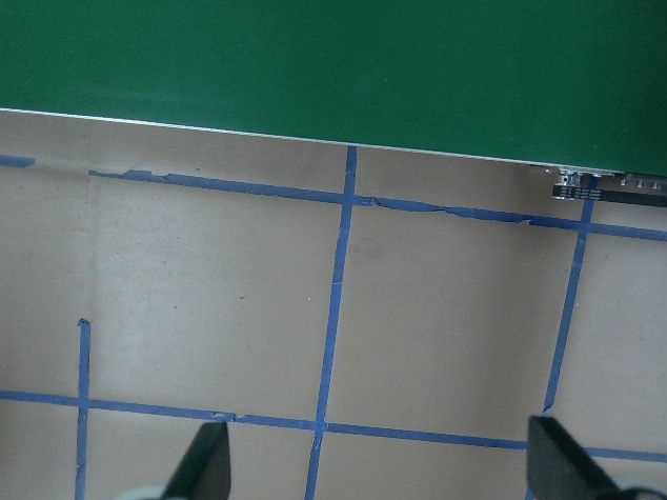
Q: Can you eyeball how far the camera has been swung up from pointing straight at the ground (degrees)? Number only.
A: 9
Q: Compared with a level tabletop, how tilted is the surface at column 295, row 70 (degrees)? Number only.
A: 3
